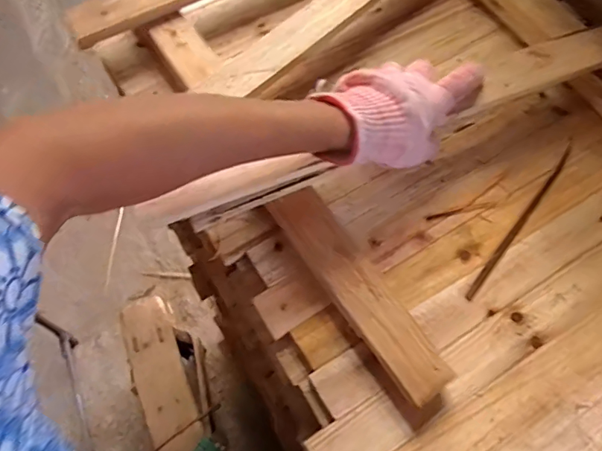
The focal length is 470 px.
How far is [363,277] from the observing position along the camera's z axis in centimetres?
40.0

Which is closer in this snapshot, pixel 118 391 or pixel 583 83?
pixel 583 83

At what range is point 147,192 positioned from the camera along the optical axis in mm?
325

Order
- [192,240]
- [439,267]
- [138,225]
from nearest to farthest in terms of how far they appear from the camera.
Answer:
[439,267]
[192,240]
[138,225]

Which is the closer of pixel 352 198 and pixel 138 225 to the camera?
pixel 352 198

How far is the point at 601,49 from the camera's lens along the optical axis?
0.464 meters

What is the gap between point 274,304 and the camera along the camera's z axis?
1.382ft

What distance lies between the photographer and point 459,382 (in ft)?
1.293

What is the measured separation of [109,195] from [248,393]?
5.150 feet

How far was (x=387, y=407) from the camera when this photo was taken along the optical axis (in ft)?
1.259

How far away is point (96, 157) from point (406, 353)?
10.63 inches

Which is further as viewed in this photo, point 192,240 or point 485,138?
point 192,240

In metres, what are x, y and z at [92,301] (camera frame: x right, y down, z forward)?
(-0.820, 0.301, 1.860)

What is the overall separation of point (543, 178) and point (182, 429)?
3.912 ft

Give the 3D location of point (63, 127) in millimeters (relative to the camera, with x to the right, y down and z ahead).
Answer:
(-140, -58, 279)

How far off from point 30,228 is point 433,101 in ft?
1.033

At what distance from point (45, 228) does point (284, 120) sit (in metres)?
0.173

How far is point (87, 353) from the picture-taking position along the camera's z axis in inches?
71.46

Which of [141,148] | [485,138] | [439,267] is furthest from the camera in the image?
[485,138]

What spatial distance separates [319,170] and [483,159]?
18.1cm

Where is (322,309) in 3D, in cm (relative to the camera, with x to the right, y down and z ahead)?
(2.0, 7.5, 42.2)

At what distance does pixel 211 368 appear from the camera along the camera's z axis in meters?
1.760

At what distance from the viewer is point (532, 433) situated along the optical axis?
37.8 centimetres
